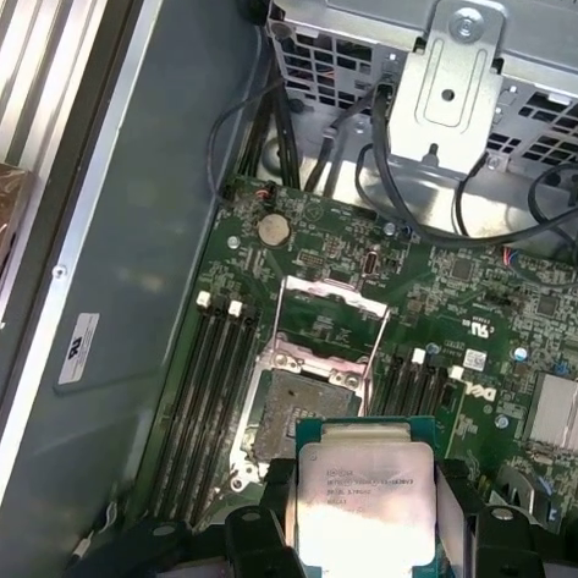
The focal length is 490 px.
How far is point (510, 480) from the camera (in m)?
0.262
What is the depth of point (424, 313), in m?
0.309
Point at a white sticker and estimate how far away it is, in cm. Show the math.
Pixel: (80, 345)
Opposite edges: (69, 382), (88, 313)
Span in the image = √((88 − 69)² + (382 − 313)²) = 72 px
Actual span ≈ 3.0 cm
Depth = focal length × actual span / span in the image = 490 × 3.0 / 72 = 20.4 cm
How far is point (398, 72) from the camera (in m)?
0.257
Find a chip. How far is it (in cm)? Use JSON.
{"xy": [546, 303], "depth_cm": 30.7}
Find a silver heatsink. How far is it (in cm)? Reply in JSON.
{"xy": [571, 412], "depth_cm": 29.4}
